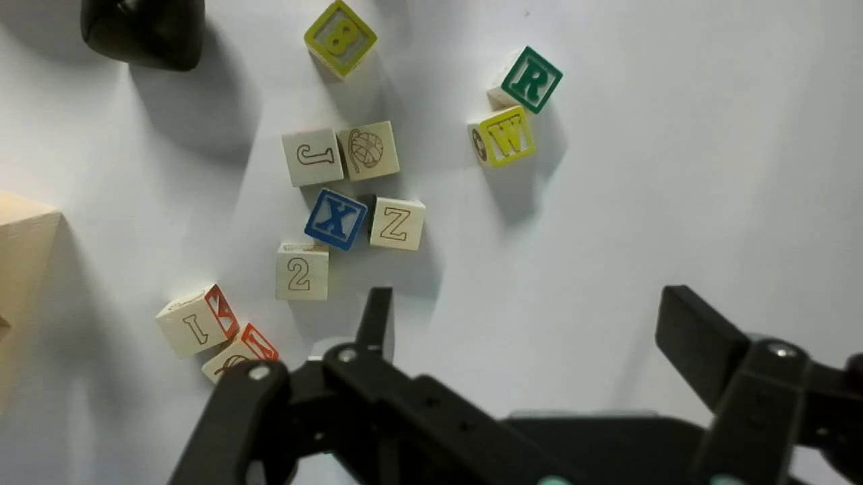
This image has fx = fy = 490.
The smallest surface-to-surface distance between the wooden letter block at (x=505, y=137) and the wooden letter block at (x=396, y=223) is 1.8 in.
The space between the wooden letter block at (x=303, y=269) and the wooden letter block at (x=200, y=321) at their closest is 1.3 in.
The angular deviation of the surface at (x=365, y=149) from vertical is 89°.
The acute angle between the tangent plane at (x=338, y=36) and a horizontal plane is 0°.
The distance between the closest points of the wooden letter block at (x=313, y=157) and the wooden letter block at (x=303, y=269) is 1.5 in.
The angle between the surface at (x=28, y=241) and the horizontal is 89°.
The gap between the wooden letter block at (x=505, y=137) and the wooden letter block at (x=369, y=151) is 2.0 in.
